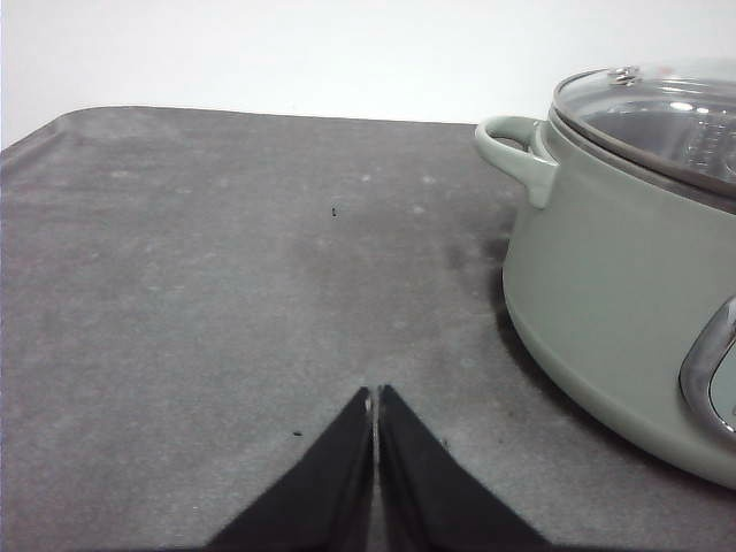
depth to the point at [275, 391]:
0.285 metres
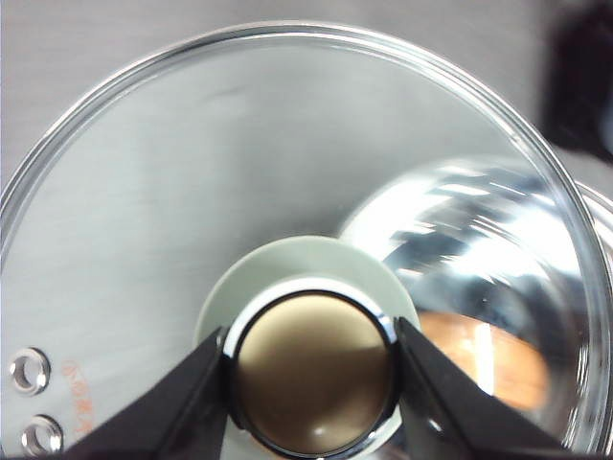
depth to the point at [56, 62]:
0.434 metres
